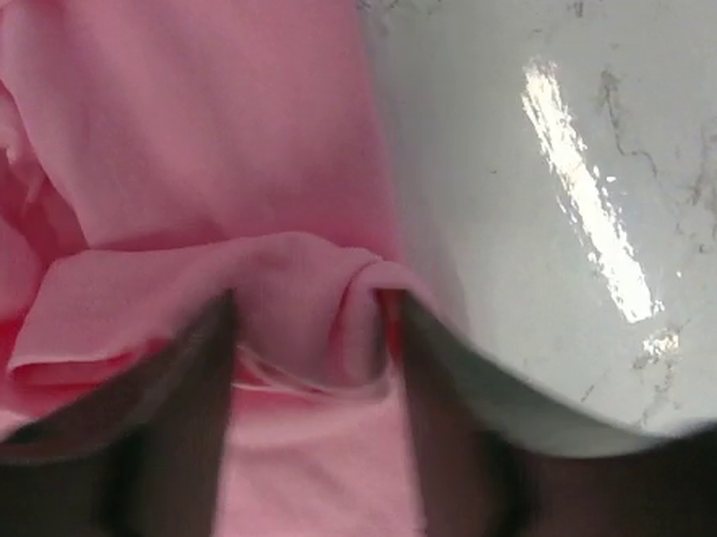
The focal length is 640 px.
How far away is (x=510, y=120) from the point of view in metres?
0.158

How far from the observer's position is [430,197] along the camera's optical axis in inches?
6.62

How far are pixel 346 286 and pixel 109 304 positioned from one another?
59mm

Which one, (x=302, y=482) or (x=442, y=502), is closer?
(x=442, y=502)

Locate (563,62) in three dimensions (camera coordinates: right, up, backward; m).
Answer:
(0.049, 0.050, -0.151)

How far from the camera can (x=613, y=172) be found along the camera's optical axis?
160mm

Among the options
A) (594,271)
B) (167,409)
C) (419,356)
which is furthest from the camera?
(594,271)

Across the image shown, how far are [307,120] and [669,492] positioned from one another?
0.128m

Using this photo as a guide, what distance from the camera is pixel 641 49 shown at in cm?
14.8

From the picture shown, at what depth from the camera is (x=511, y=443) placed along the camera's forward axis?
0.069m

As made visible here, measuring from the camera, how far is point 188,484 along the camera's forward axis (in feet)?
0.318

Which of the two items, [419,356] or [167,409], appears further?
[419,356]

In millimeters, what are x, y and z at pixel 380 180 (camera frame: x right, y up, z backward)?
(5, 22, -160)

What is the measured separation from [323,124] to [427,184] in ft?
0.105

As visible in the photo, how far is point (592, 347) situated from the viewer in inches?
7.05

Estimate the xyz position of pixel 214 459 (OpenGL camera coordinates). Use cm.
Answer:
(-2.7, -3.5, -11.9)

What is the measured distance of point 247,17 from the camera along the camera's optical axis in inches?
5.81

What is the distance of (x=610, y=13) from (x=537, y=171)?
4.0 centimetres

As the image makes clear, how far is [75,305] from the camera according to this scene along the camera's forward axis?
15.8 centimetres

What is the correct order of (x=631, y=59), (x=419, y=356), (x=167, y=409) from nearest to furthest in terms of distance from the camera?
(x=167, y=409)
(x=419, y=356)
(x=631, y=59)

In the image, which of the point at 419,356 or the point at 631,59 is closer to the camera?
the point at 419,356

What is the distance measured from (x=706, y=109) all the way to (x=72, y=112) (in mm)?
155

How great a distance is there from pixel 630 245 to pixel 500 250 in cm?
3.3
